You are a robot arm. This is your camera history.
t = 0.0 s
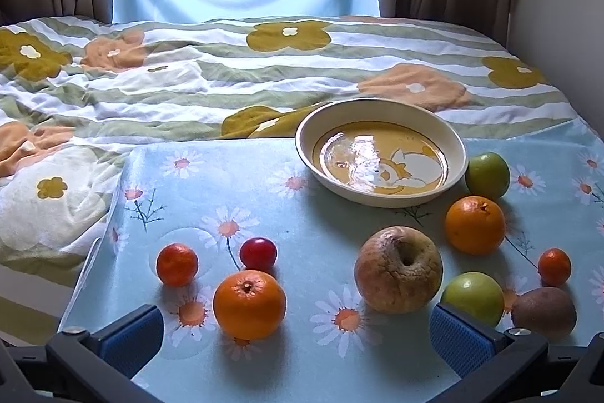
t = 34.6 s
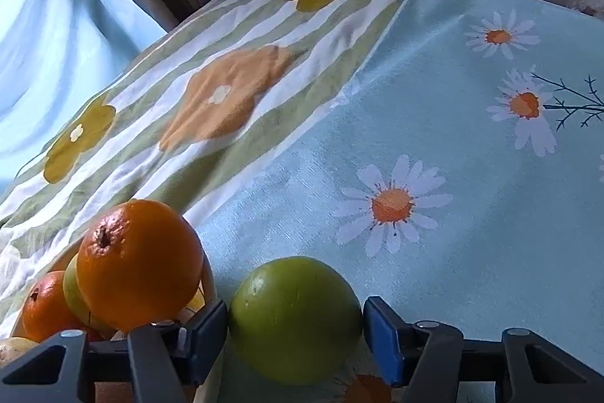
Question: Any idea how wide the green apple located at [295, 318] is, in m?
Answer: Roughly 0.048m.

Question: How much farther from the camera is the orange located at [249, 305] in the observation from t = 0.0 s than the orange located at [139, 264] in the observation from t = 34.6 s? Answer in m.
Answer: 0.147m.

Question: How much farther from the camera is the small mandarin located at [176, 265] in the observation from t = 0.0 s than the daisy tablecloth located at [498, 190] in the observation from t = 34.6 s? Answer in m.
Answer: 0.168m.

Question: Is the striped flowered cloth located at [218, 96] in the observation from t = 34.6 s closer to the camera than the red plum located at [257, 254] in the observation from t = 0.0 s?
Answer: No.

